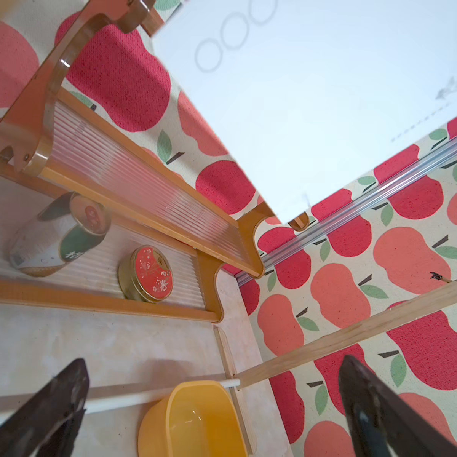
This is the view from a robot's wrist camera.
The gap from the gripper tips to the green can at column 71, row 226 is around 9in.
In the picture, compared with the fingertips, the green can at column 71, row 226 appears higher.
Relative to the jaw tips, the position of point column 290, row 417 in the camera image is lower.
